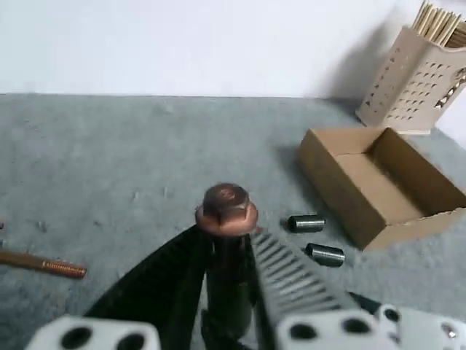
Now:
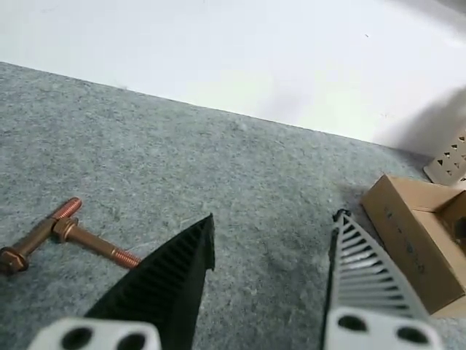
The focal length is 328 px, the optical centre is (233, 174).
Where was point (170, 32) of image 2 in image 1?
[66, 26]
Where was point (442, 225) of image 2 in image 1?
[373, 164]
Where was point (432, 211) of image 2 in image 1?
[362, 152]
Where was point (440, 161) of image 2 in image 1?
[368, 102]
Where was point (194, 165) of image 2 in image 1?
[121, 159]
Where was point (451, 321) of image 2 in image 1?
[382, 250]
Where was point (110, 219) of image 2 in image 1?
[36, 233]
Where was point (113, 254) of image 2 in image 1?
[45, 265]
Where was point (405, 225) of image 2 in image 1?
[331, 173]
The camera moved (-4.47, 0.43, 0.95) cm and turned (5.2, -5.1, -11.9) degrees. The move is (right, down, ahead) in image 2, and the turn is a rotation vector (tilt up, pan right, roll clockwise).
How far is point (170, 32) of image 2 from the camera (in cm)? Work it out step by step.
In image 1: (66, 26)
Lens distortion: small
With the camera's turn undone = (66, 26) rotated by (-5.2, 5.1, 11.9) degrees = (135, 39)
Parallax in x = 135 − 170 = -35 px
Pixels from centre = 135 − 233 = -98 px
Depth = (focal length × move right − pixels from centre × move ahead) ÷ parallax = (328 × (-4.47) − (-98) × 0.95) ÷ (-35) = (-1466.16 − (-93.1)) ÷ (-35) = -1373.06 ÷ (-35) = 39.2 cm
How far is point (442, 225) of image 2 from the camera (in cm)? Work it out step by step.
In image 1: (373, 164)
Lens distortion: small
With the camera's turn undone = (373, 164) rotated by (-5.2, 5.1, 11.9) degrees = (406, 228)
Parallax in x = 406 − 442 = -36 px
Pixels from centre = 406 − 233 = 173 px
Depth = (focal length × move right − pixels from centre × move ahead) ÷ parallax = (328 × (-4.47) − 173 × 0.95) ÷ (-36) = (-1466.16 − 164.35) ÷ (-36) = -1630.51 ÷ (-36) = 45.3 cm
